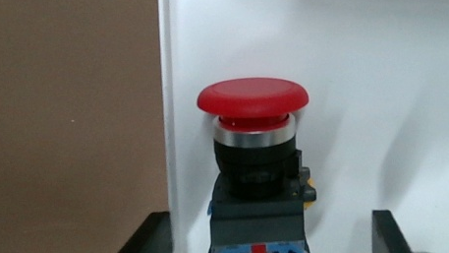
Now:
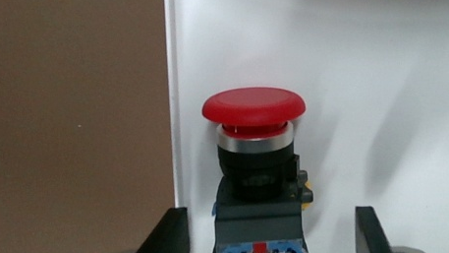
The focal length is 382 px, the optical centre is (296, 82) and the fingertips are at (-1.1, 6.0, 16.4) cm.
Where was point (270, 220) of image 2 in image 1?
[269, 219]
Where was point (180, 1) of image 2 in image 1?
out of view
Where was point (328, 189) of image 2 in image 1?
[332, 188]
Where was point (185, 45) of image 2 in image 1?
[180, 32]
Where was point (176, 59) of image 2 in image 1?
[170, 47]
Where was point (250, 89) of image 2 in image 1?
[249, 79]
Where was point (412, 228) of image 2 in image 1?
[426, 234]
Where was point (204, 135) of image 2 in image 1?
[198, 129]
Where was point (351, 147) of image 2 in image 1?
[356, 142]
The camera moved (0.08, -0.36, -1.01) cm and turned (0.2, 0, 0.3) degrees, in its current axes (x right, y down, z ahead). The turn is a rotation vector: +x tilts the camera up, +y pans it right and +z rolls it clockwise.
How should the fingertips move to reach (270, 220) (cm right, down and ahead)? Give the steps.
In image 1: (269, 219)
Lens distortion: small
With the camera's turn undone = (269, 219) rotated by (-0.2, 0, -0.3) degrees = (270, 221)
Parallax in y = 221 − 220 = 1 px, too small to triangulate
Estimated depth ≈ 14.3 cm
Right of the camera = (x − centre x) × depth ÷ focal length = (270 − 296) × 14.3 ÷ 382 = -1.0 cm
Down from the camera = (y − centre y) × depth ÷ focal length = (220 − 82) × 14.3 ÷ 382 = 5.2 cm
Offset = (right, down, depth) − fingertips = (-1.0, 5.2, 14.3) − (-1.1, 6.0, 16.4) = (0.1, -0.8, -2.1) cm
Between the fingers? maybe
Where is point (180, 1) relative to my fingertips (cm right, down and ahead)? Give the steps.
In image 1: out of view, so can't triangulate
Estimated depth ≈ 15.6 cm
Right of the camera = (x − centre x) × depth ÷ focal length = (180 − 296) × 15.6 ÷ 382 = -4.7 cm
Down from the camera = (y − centre y) × depth ÷ focal length = (1 − 82) × 15.6 ÷ 382 = -3.3 cm
Offset = (right, down, depth) − fingertips = (-4.7, -3.3, 15.6) − (-1.1, 6.0, 16.4) = (-3.6, -9.3, -0.8) cm
Between the fingers? no
